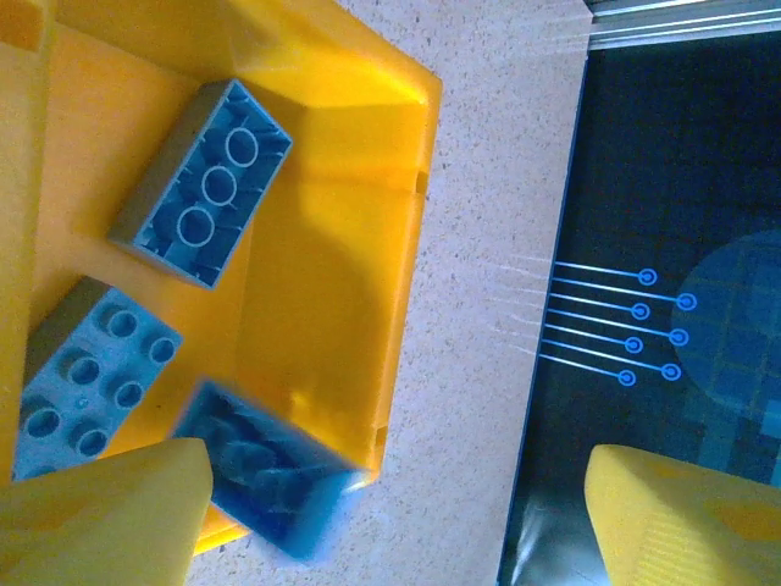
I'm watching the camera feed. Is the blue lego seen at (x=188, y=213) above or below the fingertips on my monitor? above
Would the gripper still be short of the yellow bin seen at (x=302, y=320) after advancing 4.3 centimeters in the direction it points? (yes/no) yes
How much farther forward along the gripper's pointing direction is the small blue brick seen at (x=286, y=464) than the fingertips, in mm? about 36 millimeters
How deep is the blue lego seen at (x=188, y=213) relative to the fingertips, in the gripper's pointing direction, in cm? about 8.1 centimeters
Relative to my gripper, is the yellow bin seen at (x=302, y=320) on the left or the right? left
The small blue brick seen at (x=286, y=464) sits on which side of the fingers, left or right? left
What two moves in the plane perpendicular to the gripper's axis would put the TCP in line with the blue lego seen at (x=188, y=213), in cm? left by 6.9 centimeters / up by 2.6 centimeters
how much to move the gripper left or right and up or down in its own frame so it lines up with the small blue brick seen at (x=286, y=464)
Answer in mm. left by 34 millimeters / down by 39 millimeters
